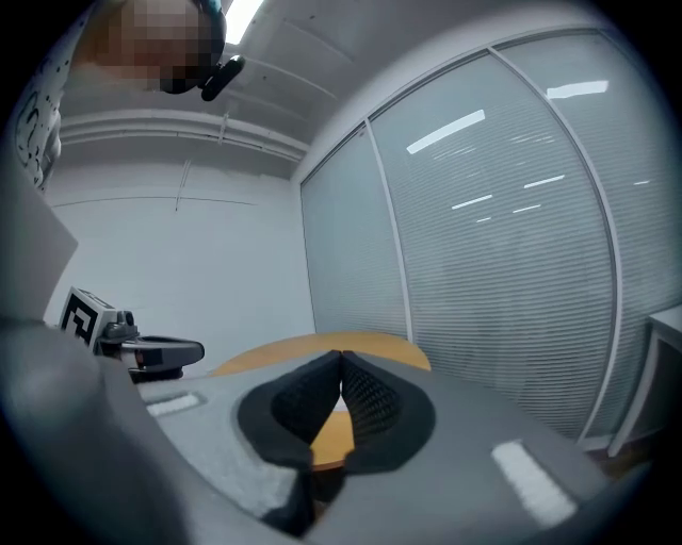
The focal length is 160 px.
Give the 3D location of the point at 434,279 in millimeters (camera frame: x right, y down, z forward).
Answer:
(494, 42, 806)

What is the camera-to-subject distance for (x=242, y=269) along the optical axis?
4.979ft

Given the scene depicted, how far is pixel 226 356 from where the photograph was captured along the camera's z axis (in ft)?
4.099

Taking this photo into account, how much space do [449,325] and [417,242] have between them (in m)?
0.492

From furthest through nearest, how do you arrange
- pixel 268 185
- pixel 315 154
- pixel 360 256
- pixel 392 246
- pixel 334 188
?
pixel 268 185 → pixel 315 154 → pixel 334 188 → pixel 360 256 → pixel 392 246

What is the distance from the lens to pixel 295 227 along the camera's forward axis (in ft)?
6.434

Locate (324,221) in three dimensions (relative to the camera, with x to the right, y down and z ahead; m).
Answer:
(-0.183, -0.492, 1.545)

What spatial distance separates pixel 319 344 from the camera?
93.1 cm

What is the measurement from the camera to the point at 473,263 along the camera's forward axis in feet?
2.154

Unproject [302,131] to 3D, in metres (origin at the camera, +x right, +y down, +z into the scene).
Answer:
(-0.610, -2.094, 1.913)

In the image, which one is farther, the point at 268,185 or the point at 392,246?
the point at 268,185

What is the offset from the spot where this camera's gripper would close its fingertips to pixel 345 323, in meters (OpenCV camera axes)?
(0.030, 0.387, 1.233)

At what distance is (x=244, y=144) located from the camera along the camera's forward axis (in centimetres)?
138.8

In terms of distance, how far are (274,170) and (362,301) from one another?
2.178 metres

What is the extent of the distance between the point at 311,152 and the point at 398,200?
4.843ft

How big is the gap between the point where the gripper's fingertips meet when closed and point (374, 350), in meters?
0.735

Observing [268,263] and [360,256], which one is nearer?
[360,256]

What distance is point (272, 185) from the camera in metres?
1.930

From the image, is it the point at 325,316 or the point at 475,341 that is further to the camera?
the point at 325,316

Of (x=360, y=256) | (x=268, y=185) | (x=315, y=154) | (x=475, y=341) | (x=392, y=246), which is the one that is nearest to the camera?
(x=475, y=341)

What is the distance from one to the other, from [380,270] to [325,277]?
637 millimetres

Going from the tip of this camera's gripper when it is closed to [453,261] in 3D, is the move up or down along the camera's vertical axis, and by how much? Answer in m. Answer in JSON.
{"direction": "up", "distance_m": 0.106}

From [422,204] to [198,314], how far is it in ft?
6.582

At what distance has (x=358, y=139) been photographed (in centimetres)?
118.2

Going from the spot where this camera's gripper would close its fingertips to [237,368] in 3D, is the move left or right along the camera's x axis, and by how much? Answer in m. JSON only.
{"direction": "left", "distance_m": 0.505}

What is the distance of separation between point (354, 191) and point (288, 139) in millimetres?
1217

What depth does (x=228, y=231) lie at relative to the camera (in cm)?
150.0
